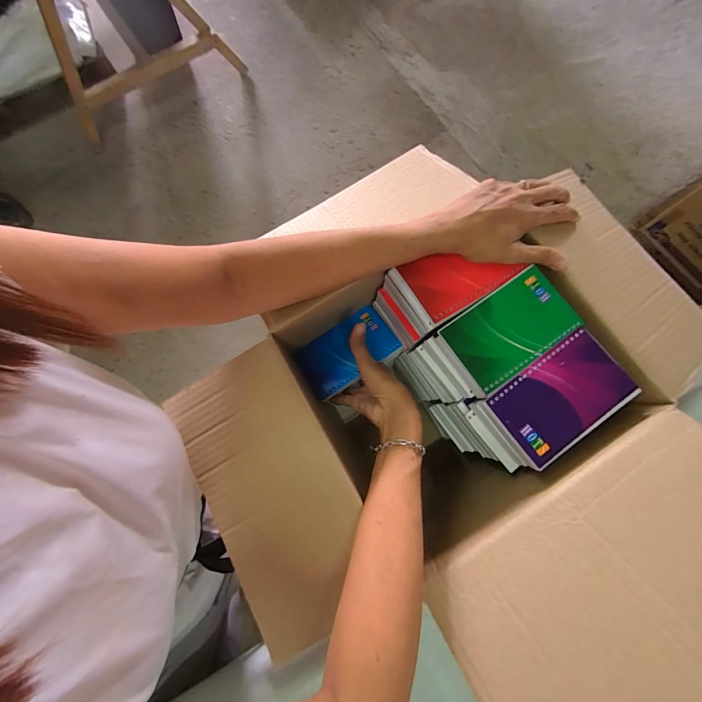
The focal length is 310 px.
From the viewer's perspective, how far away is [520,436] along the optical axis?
0.306 m

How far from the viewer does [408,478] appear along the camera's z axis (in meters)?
0.280

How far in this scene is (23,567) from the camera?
14.9 centimetres

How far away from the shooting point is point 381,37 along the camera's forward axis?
5.274 ft

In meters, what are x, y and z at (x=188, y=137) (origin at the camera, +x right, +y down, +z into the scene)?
(-0.776, -1.020, 1.502)

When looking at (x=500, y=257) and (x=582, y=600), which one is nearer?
(x=582, y=600)

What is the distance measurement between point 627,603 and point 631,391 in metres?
0.182

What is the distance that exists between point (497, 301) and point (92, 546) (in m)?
0.377

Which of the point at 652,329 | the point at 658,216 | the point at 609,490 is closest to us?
the point at 609,490

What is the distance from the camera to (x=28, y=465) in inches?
6.86

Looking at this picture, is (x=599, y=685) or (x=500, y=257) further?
(x=500, y=257)

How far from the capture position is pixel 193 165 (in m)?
1.458

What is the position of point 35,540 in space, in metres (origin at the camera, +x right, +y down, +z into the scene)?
(-0.155, 0.093, 0.154)

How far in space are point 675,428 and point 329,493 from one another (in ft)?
1.079

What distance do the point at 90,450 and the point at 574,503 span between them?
1.264ft

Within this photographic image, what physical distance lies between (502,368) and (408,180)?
260 millimetres

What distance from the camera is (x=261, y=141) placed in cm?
146.3

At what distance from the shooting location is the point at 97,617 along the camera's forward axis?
172 millimetres

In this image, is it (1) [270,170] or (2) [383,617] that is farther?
(1) [270,170]

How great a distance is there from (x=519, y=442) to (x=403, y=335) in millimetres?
180

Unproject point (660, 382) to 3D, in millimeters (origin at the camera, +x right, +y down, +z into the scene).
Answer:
(310, 32, 315)

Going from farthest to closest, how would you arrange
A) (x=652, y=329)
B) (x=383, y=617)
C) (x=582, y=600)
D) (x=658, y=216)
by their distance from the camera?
(x=658, y=216) > (x=652, y=329) > (x=582, y=600) > (x=383, y=617)

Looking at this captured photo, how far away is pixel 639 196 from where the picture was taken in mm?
1452
